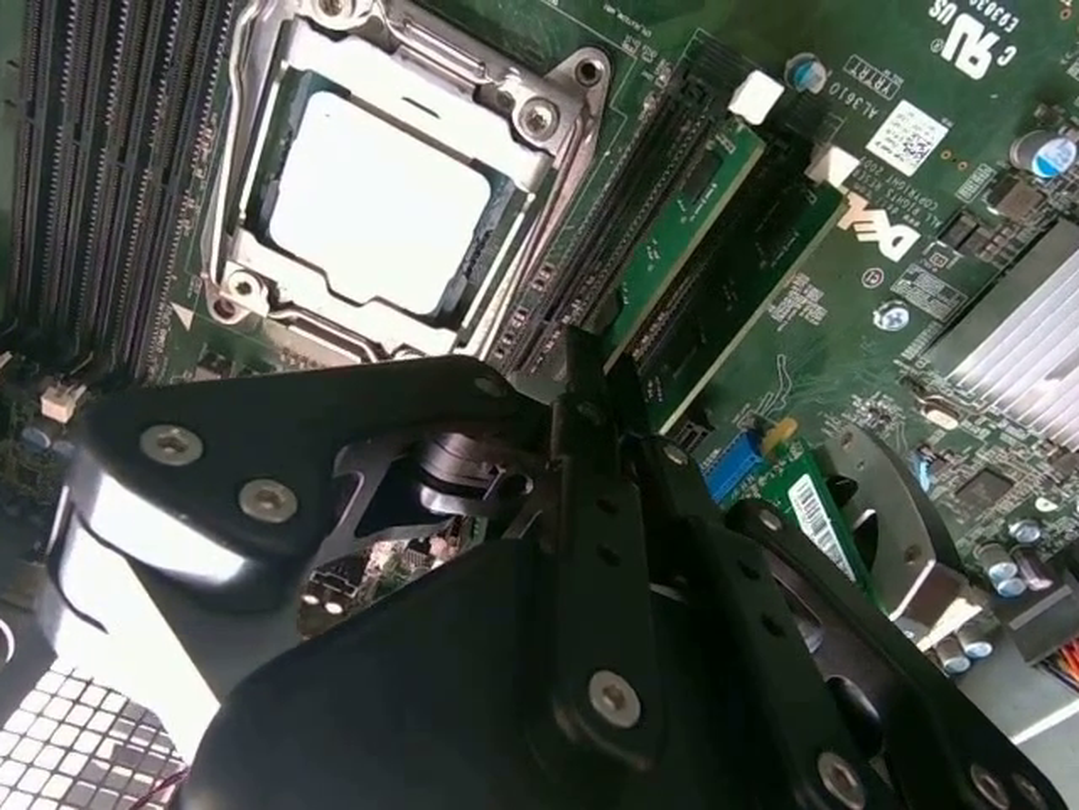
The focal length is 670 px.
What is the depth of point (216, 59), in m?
0.14
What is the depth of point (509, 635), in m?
0.07
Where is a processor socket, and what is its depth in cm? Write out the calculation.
Pixel: (402, 167)
Edges: (226, 146), (559, 219)
Apparent span = √((559 − 226)² + (219 − 146)²) = 341 px
True span ≈ 7.7 cm
Depth = focal length × true span ÷ apparent span = 670 × 7.7 ÷ 341 = 15.1 cm
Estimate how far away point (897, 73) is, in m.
0.14
